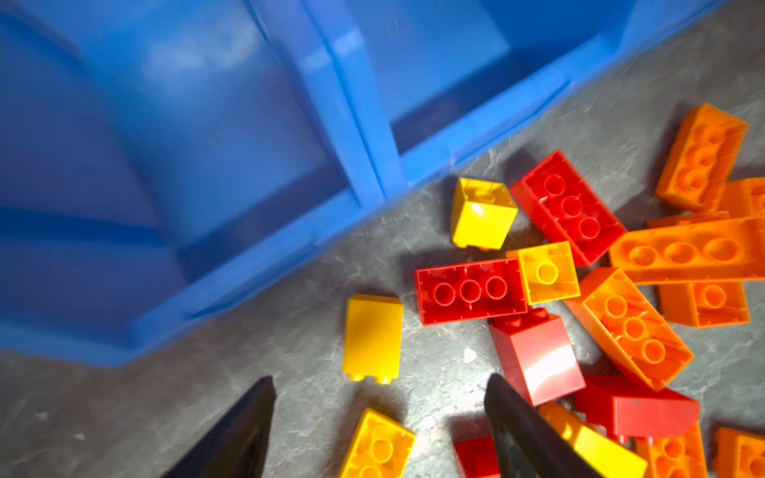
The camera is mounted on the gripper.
(1) Would the hand remain short of the orange brick at (691, 151) following a 6 centimeters forward move along its axis?
Solution: yep
(2) Would the hand remain short of the yellow brick at (375, 314) following a 14 centimeters forward move along its axis?
Solution: nope
(3) Would the hand remain short of the blue container at (213, 130) following a 8 centimeters forward move along its axis?
Solution: yep
(4) Would the hand remain short of the yellow lego at (484, 210) following a 4 centimeters forward move along its axis?
Solution: yep
(5) Shift the hand to face the yellow lego at (484, 210): how much over and up or down (cm)? Just the number. Use signs: + is right and down.
Solution: [7, -3]
